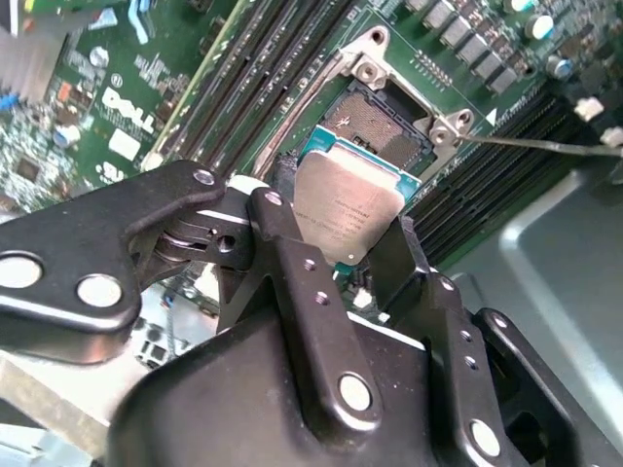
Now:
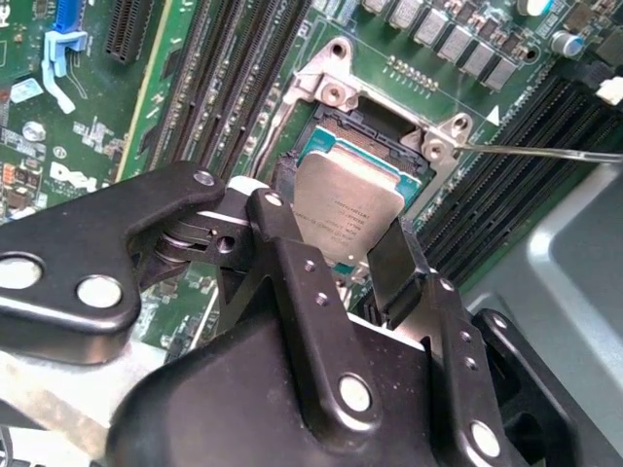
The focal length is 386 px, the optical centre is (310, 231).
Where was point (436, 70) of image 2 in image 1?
[453, 69]
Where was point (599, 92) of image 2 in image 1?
[576, 109]
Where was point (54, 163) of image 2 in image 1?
[108, 89]
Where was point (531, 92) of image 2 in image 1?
[524, 103]
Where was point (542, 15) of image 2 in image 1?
[543, 40]
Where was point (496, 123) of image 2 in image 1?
[493, 123]
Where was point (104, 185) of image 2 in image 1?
[149, 118]
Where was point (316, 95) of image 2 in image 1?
[353, 71]
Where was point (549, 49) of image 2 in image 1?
[544, 68]
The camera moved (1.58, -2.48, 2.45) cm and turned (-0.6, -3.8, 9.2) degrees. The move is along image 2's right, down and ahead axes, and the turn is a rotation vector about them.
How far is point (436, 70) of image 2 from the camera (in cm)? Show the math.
In image 1: (453, 69)
Lens distortion: small
With the camera's turn undone = (453, 69) rotated by (0.6, 3.8, -9.2) degrees = (454, 37)
Shift in y = 37 − 70 = -33 px
Pixels from centre = 37 − 231 = -194 px
Depth = (focal length × move down − pixels from centre × move ahead) / shift = (386 × (-2.48) − (-194) × 2.45) / (-33) = (-957.28 − (-475.3)) / (-33) = -481.98 / (-33) = 14.6 cm
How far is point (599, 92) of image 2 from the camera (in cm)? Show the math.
In image 1: (576, 109)
Lens distortion: small
With the camera's turn undone = (576, 109) rotated by (0.6, 3.8, -9.2) degrees = (592, 53)
Shift in y = 53 − 92 = -39 px
Pixels from centre = 53 − 231 = -178 px
Depth = (focal length × move down − pixels from centre × move ahead) / shift = (386 × (-2.48) − (-178) × 2.45) / (-39) = (-957.28 − (-436.1)) / (-39) = -521.18 / (-39) = 13.4 cm
